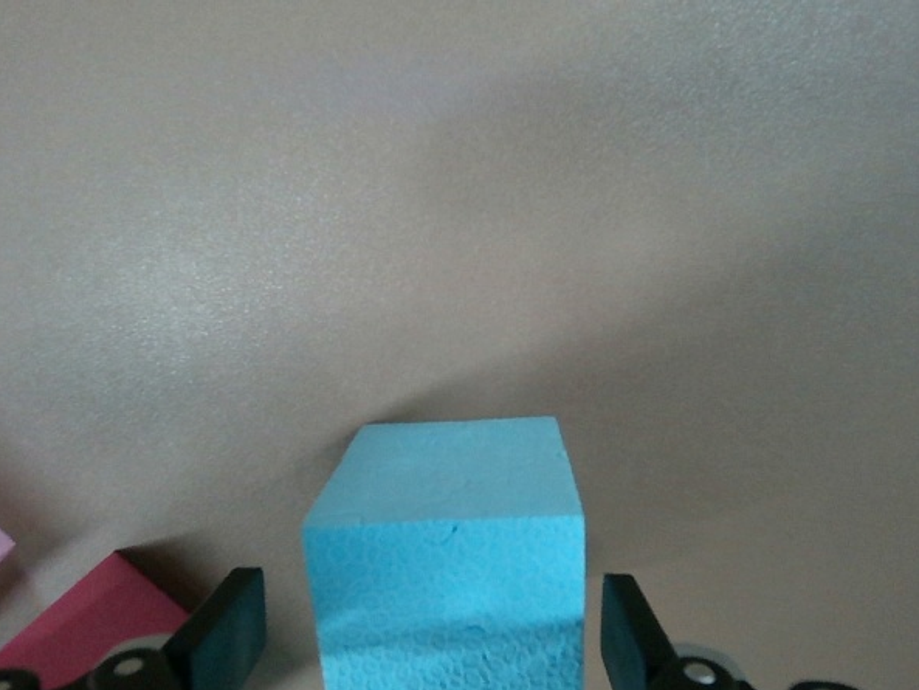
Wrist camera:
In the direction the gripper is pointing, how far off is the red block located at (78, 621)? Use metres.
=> About 0.009m
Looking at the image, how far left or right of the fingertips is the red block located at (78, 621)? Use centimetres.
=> 10.4cm left
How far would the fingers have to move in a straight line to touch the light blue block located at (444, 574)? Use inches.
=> About 1.7in
